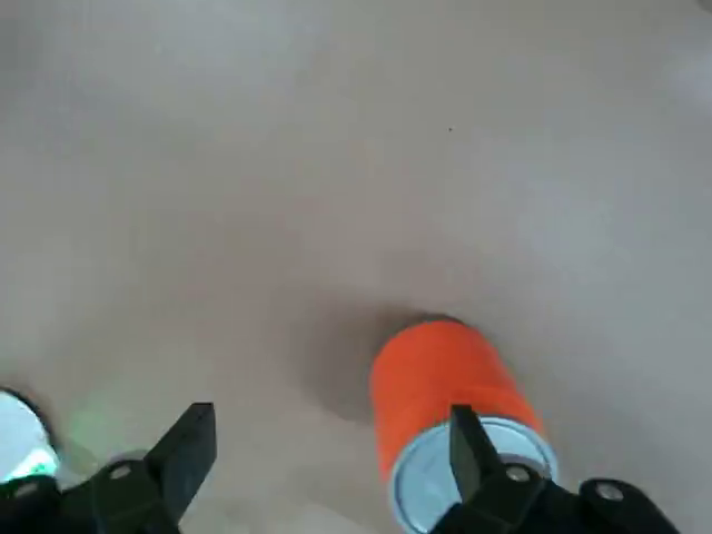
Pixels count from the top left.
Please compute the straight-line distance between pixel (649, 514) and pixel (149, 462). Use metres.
Estimated: 0.110 m.
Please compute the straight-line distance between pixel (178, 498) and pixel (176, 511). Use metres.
Estimated: 0.006 m.
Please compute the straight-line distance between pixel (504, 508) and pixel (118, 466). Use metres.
Estimated: 0.086 m.
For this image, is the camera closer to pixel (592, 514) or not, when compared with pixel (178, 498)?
yes
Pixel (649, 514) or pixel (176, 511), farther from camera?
It's pixel (176, 511).
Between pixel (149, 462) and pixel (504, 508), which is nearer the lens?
Going with pixel (504, 508).
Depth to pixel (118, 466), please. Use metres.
Maybe 0.099 m.
